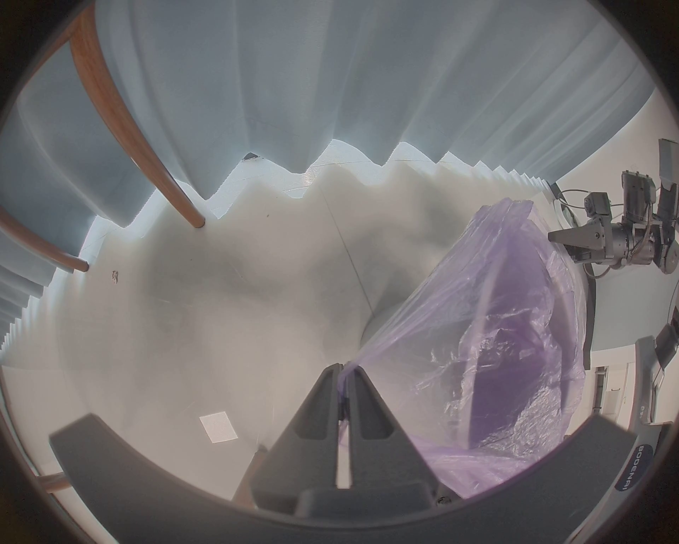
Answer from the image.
The estimated depth of the surface at column 334, row 263 from the camera is 330 mm.
From the camera's viewpoint, the closer of the surface at column 300, row 392 and the surface at column 375, row 216 is the surface at column 300, row 392.
Looking through the camera, the surface at column 230, row 383 is about 236 mm away.
The estimated distance from the surface at column 375, row 216 to the surface at column 300, row 392 is 361 mm.
From the viewpoint of this photo, the surface at column 222, row 170 is 272 mm away.
The picture puts the surface at column 247, row 353 at a depth of 256 mm.
The depth of the surface at column 220, row 149 is 240 mm.
The actual distance between the surface at column 334, row 263 and the surface at column 222, row 170 is close to 270 mm.
